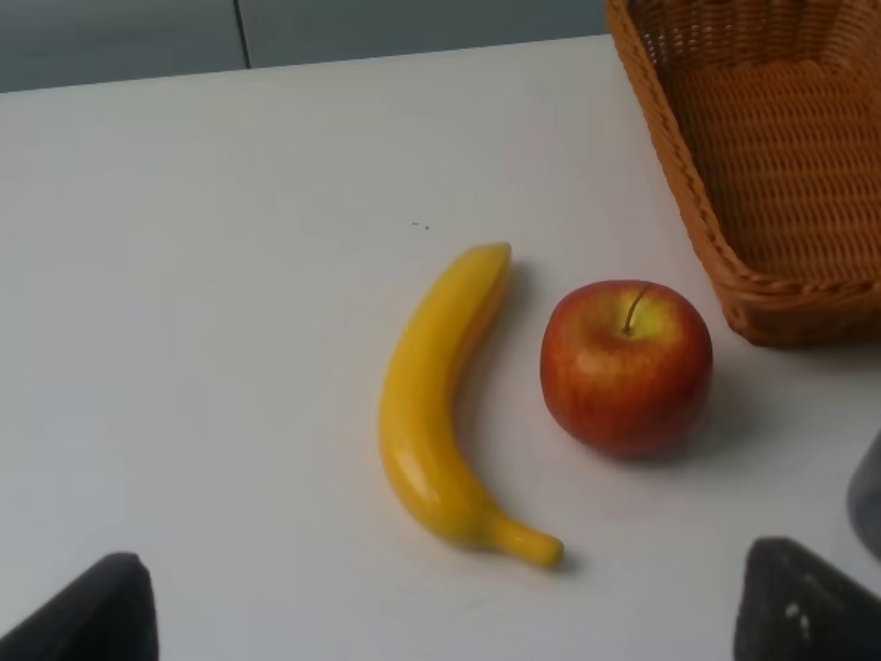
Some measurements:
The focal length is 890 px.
Operator: Looking down the gripper's axis, how far ahead of the tips is the apple?
1. 499 mm
2. 255 mm
Robot: 2. 255 mm
Operator: How far should the hand move laterally to line up with the apple?
1. left by 89 mm
2. right by 89 mm
Robot: 2. right by 89 mm
Operator: What is the forward (approach-axis) distance from the jaw tips to the banana?
1. 390 mm
2. 277 mm
Robot: 2. 277 mm
